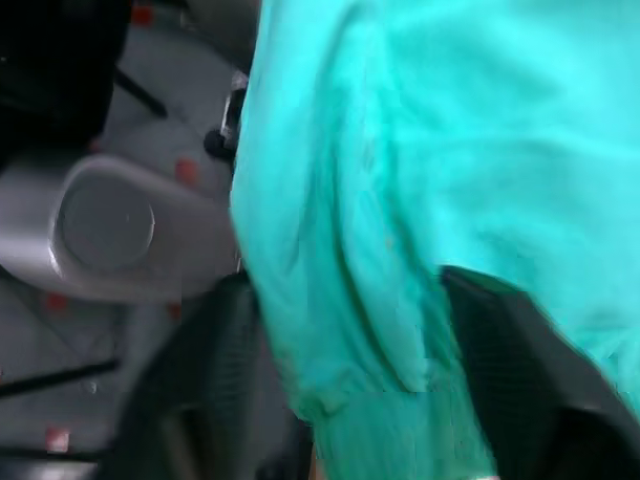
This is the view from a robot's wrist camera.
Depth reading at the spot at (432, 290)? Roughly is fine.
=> 4 in
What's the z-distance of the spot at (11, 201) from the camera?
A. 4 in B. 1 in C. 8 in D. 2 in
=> C. 8 in
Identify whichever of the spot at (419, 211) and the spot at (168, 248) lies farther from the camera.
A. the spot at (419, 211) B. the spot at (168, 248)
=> B. the spot at (168, 248)
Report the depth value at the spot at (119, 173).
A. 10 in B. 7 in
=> A. 10 in
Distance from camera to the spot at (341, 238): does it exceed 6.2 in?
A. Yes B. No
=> B. No
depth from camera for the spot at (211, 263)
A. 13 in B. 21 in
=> A. 13 in
